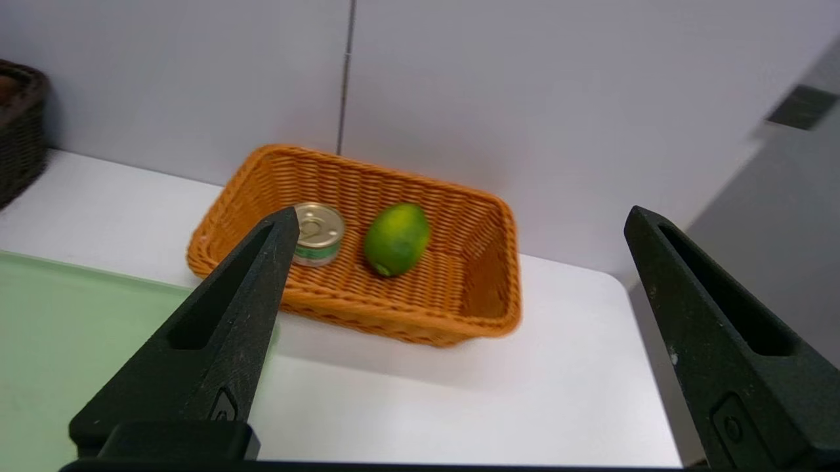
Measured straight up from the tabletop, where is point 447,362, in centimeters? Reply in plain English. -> Measured up from the tabletop, point 447,362 is at 0.0 centimeters.
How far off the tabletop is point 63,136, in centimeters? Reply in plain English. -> Relative to the tabletop, the height of point 63,136 is 2.8 centimeters.
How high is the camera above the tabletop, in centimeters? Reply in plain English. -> The camera is 38.0 centimeters above the tabletop.
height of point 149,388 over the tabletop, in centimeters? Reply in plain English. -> Measured up from the tabletop, point 149,388 is at 31.2 centimeters.
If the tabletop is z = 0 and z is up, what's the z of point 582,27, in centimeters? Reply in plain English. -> Measured up from the tabletop, point 582,27 is at 28.4 centimeters.
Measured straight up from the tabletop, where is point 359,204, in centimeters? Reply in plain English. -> Relative to the tabletop, the height of point 359,204 is 4.9 centimeters.
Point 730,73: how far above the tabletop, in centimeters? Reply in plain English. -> Relative to the tabletop, the height of point 730,73 is 28.1 centimeters.
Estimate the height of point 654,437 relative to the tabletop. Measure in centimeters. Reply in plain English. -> Measured up from the tabletop, point 654,437 is at 0.0 centimeters.
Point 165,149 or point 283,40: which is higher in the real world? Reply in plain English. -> The one that's higher is point 283,40.
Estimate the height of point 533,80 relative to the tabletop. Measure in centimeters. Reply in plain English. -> Measured up from the tabletop, point 533,80 is at 22.8 centimeters.
